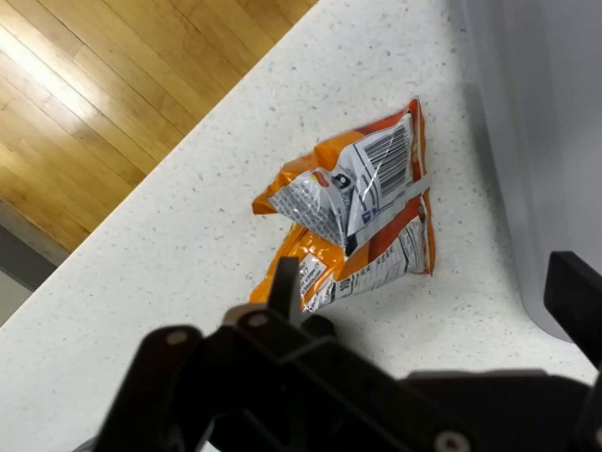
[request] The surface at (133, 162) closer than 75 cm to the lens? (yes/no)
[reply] No.
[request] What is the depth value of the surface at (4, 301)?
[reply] 140 cm.
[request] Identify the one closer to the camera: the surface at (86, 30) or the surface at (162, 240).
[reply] The surface at (162, 240).
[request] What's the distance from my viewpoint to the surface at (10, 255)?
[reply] 148 cm.
